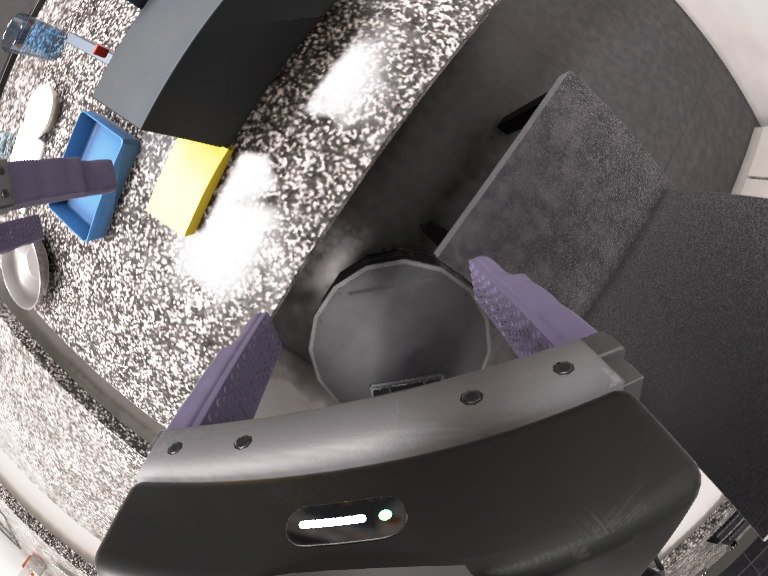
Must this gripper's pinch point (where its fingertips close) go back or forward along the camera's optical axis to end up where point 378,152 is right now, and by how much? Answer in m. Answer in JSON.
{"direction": "forward", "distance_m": 0.258}

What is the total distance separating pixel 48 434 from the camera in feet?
1.771

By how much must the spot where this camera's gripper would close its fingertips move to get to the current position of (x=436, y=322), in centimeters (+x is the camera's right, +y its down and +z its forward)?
(16.8, 9.6, 87.4)

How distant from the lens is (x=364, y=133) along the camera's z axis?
425 millimetres

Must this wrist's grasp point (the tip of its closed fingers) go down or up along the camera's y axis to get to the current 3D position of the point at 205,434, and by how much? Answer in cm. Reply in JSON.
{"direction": "down", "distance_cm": 2.6}

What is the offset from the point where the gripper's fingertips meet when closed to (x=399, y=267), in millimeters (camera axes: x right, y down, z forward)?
(52, -69, 829)

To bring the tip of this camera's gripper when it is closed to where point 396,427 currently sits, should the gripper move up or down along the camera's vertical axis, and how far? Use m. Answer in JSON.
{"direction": "down", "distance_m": 0.017}

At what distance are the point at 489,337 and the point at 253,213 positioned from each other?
0.851 metres

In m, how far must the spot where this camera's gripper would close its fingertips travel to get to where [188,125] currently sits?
0.294

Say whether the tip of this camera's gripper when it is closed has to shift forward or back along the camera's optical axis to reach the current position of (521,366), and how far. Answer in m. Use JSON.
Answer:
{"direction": "back", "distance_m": 0.115}

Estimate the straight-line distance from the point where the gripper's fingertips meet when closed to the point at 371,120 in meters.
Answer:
0.328

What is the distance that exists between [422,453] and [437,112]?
125.9 cm

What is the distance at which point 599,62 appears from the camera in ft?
3.400

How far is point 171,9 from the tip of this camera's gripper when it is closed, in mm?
323

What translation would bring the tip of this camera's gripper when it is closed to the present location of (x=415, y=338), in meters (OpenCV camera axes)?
(0.104, 0.147, 0.888)

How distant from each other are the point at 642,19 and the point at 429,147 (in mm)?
1297

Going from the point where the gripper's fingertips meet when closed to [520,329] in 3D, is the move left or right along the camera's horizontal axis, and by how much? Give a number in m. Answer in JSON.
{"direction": "right", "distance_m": 0.056}

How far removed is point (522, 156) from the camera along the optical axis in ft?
2.241

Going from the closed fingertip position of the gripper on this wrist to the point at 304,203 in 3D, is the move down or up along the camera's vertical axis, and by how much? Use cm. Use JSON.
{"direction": "up", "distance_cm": 12.2}

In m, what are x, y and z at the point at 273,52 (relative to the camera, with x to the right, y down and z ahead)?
(-0.136, -0.290, 0.347)
